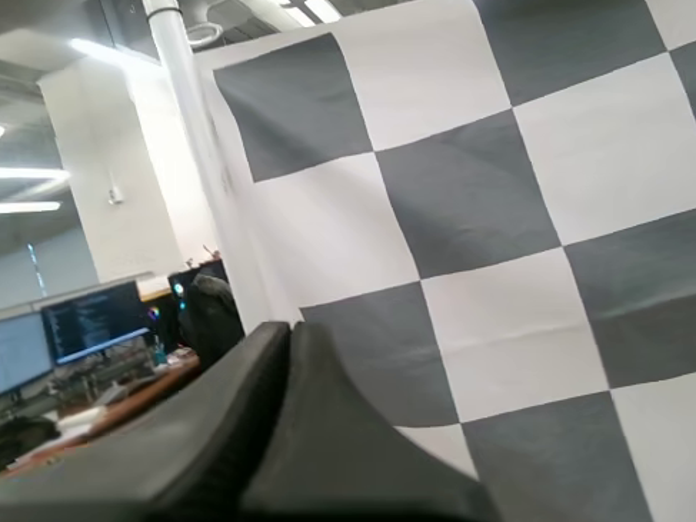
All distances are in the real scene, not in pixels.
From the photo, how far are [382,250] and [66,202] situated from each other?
3.83 metres

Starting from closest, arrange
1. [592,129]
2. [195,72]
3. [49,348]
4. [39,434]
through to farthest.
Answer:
[592,129], [195,72], [39,434], [49,348]

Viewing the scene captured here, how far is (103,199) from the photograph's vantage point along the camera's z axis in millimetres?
3219

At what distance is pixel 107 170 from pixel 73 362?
1486mm

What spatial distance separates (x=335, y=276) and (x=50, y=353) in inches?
70.59

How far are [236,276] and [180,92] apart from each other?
0.21m

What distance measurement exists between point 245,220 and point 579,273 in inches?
13.89

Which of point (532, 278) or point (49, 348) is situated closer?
point (532, 278)

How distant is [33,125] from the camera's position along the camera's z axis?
138.93 inches

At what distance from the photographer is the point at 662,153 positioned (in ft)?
1.71

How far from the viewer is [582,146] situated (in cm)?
53.9

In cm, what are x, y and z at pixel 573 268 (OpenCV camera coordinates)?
(22.4, 0.7, 55.3)

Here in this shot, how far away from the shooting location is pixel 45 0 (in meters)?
2.54

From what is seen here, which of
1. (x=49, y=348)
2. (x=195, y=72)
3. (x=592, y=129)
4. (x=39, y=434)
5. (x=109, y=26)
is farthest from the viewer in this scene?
(x=109, y=26)

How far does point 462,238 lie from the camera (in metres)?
0.57

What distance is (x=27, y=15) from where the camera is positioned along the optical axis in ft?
8.50

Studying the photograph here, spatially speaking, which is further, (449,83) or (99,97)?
(99,97)

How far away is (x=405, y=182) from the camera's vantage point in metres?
0.58

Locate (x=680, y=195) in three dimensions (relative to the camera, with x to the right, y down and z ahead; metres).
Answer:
(0.318, -0.063, 0.523)

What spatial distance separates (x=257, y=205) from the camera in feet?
1.99

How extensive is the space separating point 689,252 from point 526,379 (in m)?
0.20

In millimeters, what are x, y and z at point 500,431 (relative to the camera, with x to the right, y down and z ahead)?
(160, 178, 591)

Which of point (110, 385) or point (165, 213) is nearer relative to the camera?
point (110, 385)
